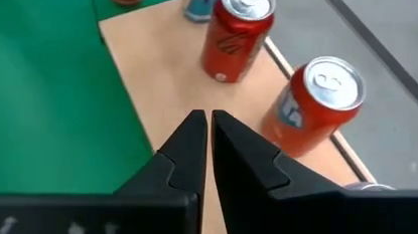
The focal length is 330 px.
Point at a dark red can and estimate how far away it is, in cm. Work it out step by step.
Location: (238, 35)
Opposite edges: (209, 26), (264, 39)
Apparent span = √((264 − 209)² + (39 − 26)²) = 57 px
Real span ≈ 5.9 cm
Distance = focal length × real span / apparent span = 330 × 5.9 / 57 = 34.2 cm
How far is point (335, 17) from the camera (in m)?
1.676
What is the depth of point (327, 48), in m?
1.567
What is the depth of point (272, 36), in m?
1.578
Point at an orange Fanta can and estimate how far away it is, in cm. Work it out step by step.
Location: (318, 105)
Opposite edges: (288, 86), (340, 126)
Apparent span = √((340 − 288)² + (126 − 86)²) = 66 px
Real span ≈ 5.5 cm
Distance = focal length × real span / apparent span = 330 × 5.5 / 66 = 27.5 cm
